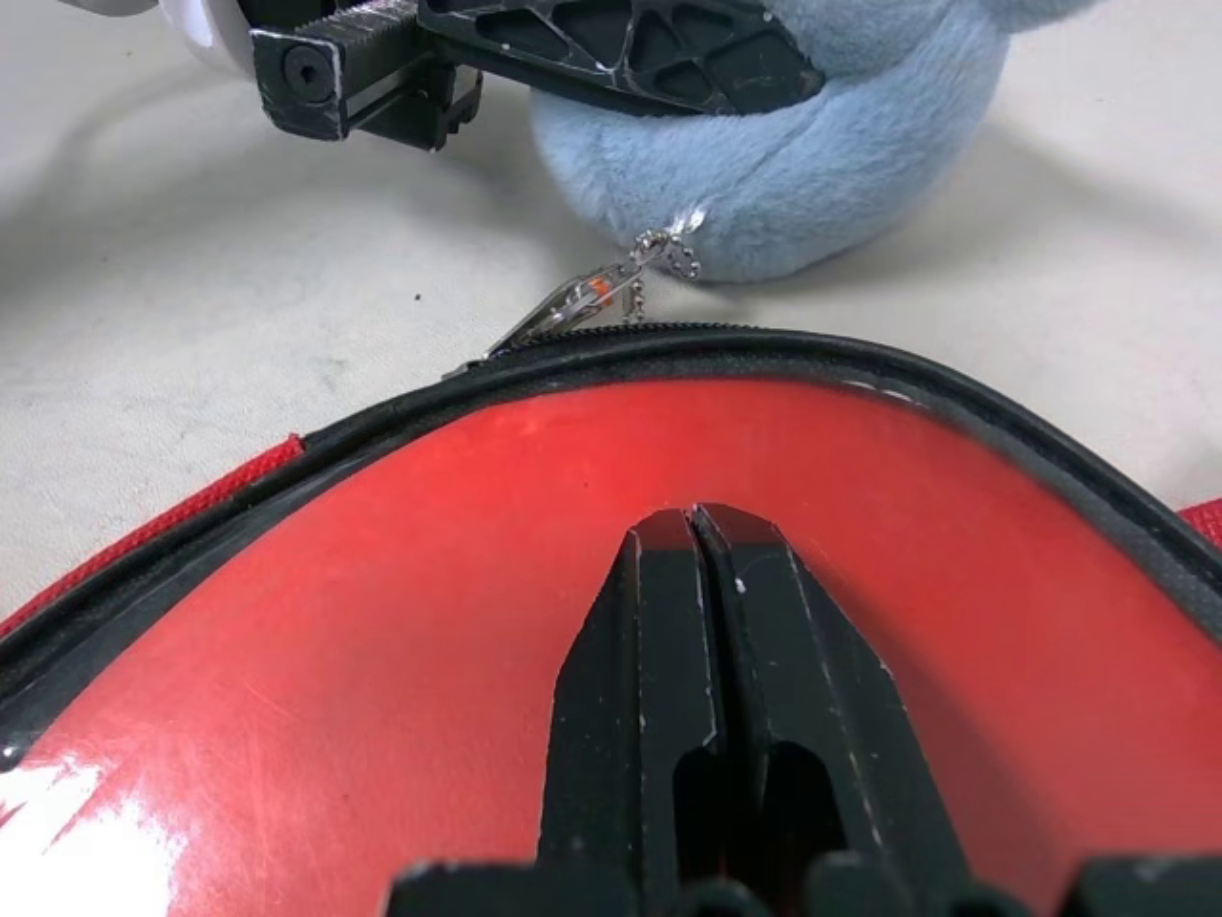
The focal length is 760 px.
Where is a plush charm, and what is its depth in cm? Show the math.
Pixel: (783, 190)
Edges: (583, 216), (1006, 47)
Size in pixels = sqrt((1006 - 583)^2 + (216 - 47)^2) = 456 px
True size: about 7.5 cm
Depth = focal length * true size / size in pixels = 760 * 7.5 / 456 = 12.5 cm
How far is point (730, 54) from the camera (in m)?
0.119
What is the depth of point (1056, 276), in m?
0.155
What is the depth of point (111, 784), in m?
0.094
